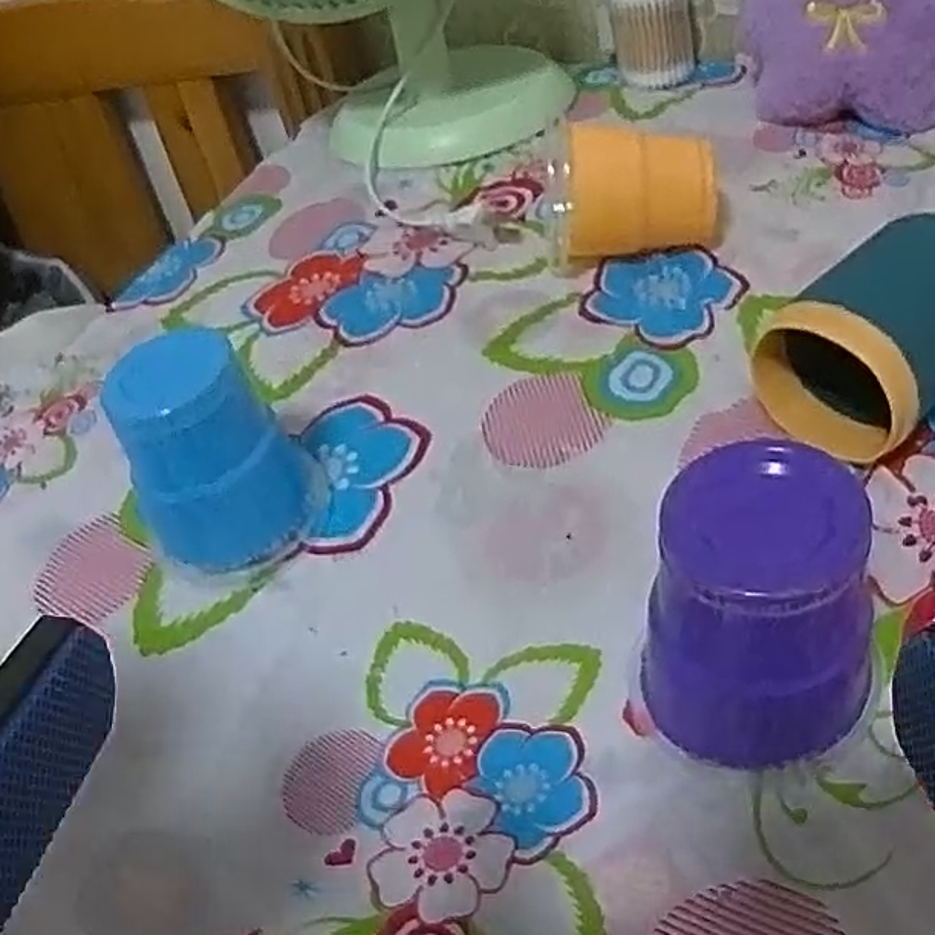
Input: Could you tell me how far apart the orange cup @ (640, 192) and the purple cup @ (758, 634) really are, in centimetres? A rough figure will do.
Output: 26 centimetres.
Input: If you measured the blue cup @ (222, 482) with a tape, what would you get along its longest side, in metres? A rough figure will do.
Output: 0.09 metres.
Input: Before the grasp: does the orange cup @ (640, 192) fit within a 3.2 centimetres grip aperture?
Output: No.
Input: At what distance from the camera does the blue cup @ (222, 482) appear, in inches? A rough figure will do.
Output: 13 inches.
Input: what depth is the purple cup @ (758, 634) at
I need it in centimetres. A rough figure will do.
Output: 21 centimetres.
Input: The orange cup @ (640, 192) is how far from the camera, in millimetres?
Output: 433 millimetres.
